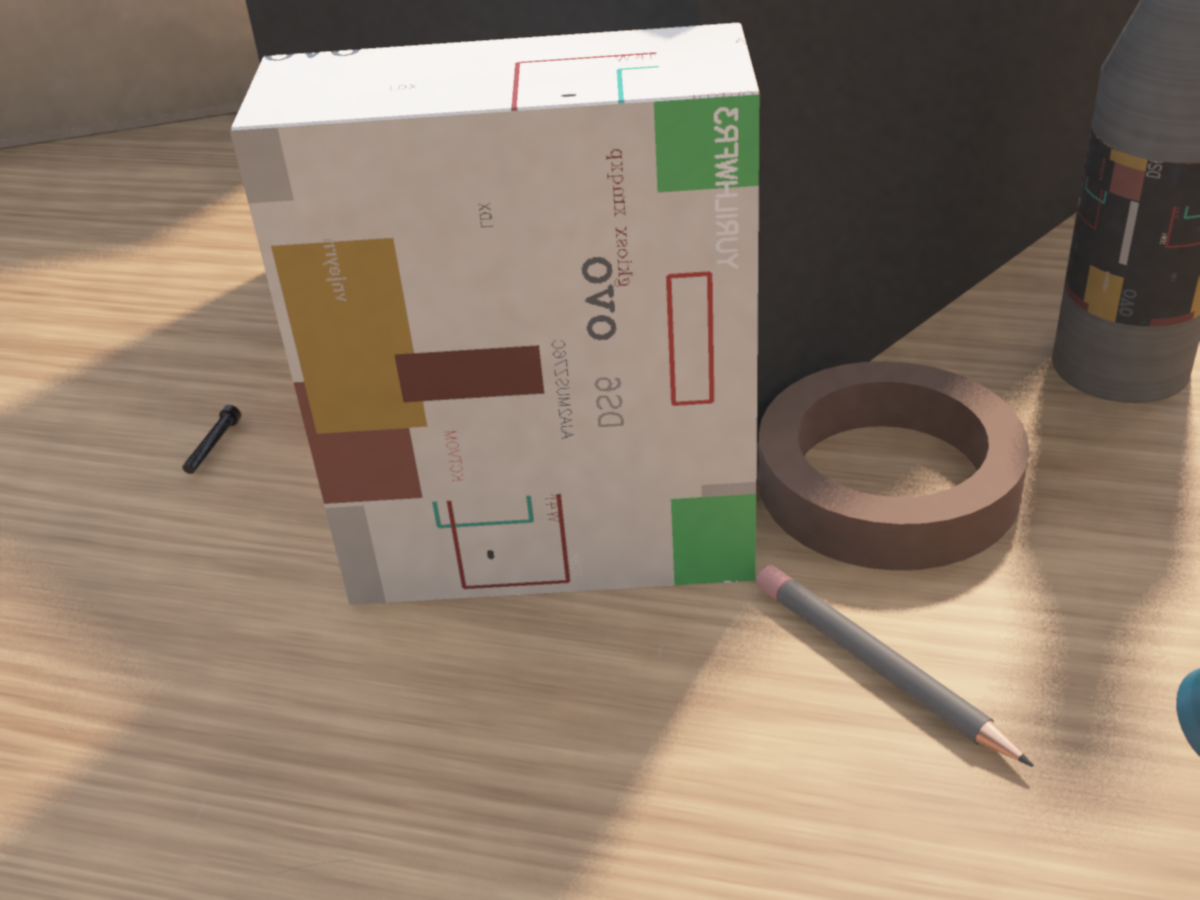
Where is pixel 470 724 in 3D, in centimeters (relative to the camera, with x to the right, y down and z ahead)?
(-4.5, 9.6, 47.2)

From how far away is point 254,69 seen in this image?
0.876 m

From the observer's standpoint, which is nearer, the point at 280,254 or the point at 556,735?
the point at 280,254

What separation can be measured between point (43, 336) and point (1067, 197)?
53.8 cm

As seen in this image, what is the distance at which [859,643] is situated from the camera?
478 millimetres

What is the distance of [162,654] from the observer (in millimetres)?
509

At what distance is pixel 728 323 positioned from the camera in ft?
1.461

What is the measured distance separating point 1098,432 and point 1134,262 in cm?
7.4

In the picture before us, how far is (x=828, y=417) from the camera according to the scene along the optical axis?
57.9 centimetres

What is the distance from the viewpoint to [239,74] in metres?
0.877

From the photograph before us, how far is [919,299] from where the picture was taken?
63.8cm

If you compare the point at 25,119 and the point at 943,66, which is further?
the point at 25,119

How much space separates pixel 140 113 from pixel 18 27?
93 millimetres

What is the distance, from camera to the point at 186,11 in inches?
32.66

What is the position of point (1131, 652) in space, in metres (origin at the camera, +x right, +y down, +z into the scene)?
(0.189, 0.072, 0.478)

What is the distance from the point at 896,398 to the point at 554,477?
0.175 m

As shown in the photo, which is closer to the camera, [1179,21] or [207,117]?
[1179,21]
